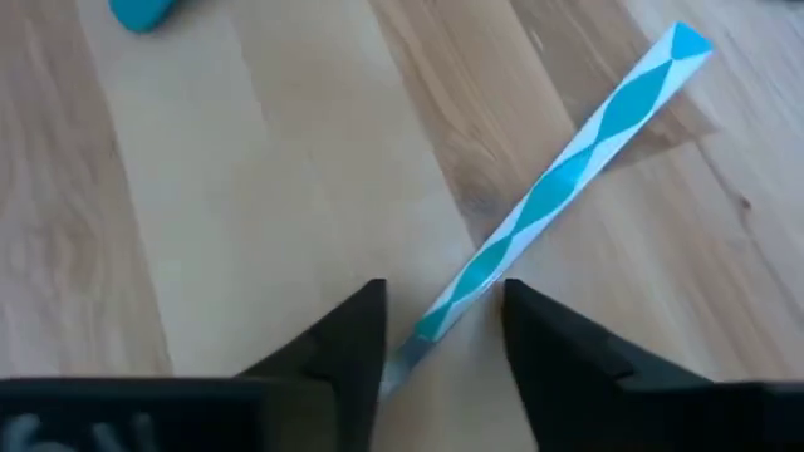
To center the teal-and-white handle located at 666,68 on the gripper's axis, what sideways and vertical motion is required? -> right: 61 millimeters, up: 57 millimeters
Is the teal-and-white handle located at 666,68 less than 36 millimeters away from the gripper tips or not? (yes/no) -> no
